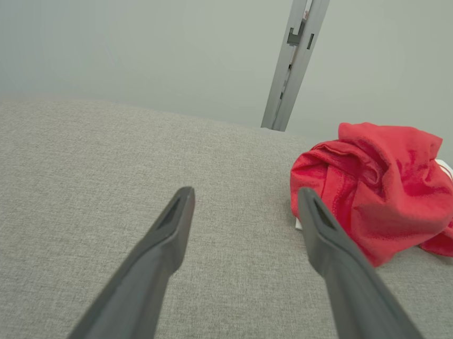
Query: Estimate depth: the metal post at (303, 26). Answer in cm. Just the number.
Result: 60.0
